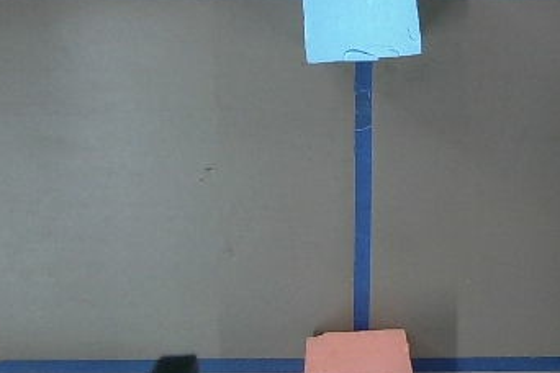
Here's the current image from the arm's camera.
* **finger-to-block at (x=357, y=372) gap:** 0.29 meters
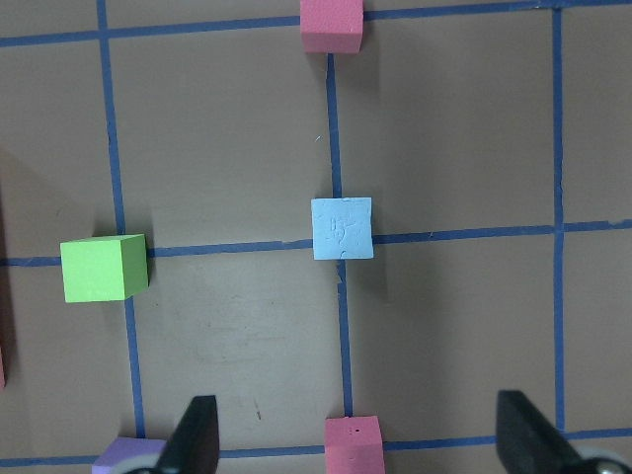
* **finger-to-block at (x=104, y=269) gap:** 0.37 meters
